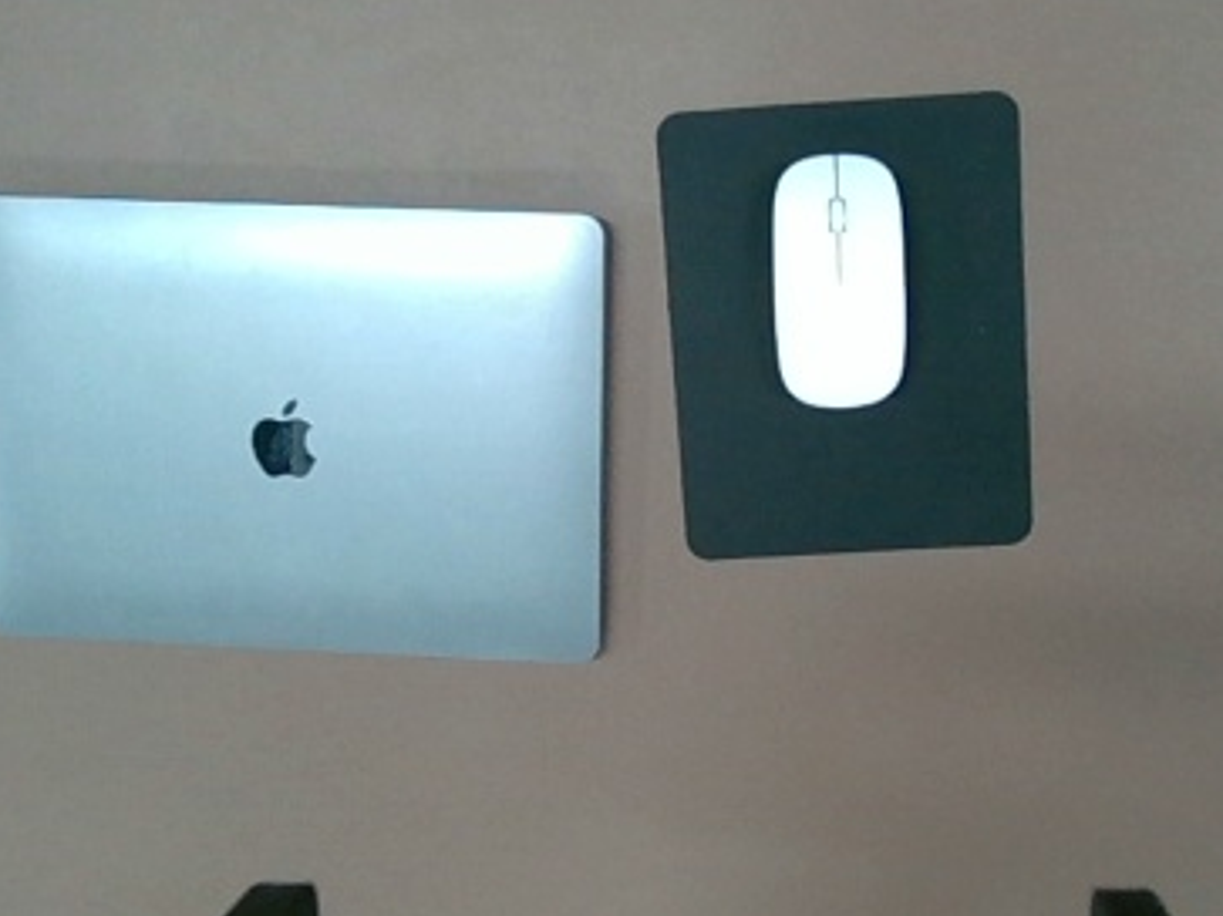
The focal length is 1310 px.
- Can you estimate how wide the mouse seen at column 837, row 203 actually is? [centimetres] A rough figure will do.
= 6
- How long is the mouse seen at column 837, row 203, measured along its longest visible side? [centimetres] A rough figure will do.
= 11
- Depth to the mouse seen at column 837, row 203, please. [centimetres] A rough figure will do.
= 57
